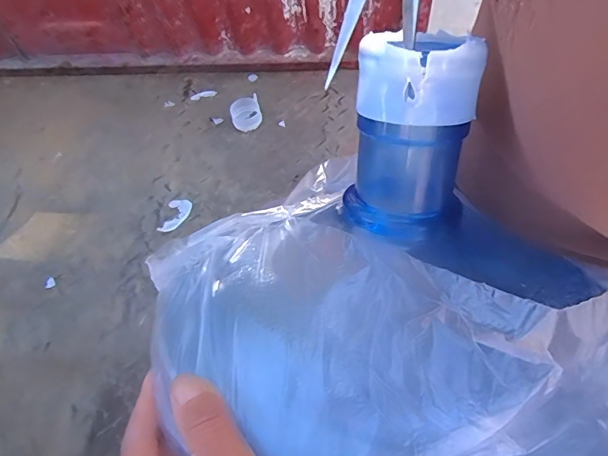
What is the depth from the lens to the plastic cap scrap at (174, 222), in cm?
73.6
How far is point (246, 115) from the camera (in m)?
0.830
